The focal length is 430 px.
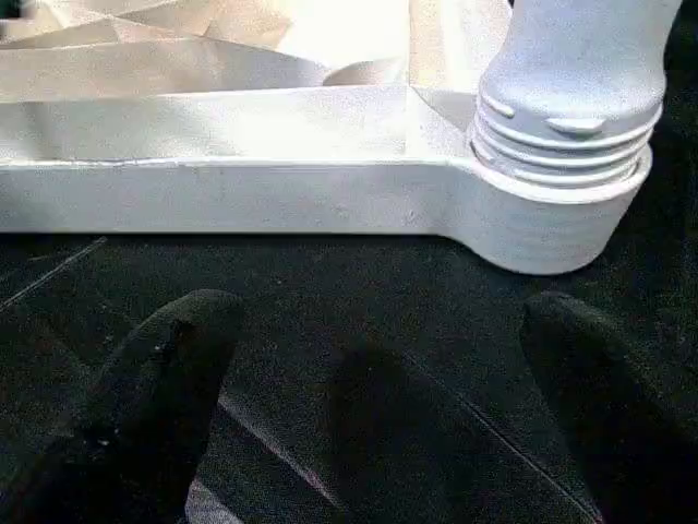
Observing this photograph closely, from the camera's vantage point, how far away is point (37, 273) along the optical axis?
19.2 centimetres

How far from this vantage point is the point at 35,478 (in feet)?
0.17

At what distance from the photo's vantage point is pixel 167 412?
0.229 feet

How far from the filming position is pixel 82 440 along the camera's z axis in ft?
0.19

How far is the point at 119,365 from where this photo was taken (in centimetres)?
6.8

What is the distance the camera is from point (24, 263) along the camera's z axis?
198mm

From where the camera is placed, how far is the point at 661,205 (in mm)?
183

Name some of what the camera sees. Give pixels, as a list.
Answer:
- round socket (544, 219)

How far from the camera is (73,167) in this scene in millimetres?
181
